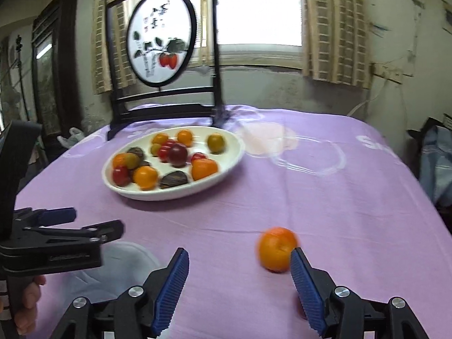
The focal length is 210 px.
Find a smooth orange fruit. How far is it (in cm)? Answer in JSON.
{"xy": [276, 243], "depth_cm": 19.0}
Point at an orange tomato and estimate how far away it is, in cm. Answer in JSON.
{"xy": [145, 177], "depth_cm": 28.1}
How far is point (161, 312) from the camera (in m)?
0.069
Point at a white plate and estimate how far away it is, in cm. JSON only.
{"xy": [130, 192], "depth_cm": 24.4}
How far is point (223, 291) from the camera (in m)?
0.183
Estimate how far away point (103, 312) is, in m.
0.064
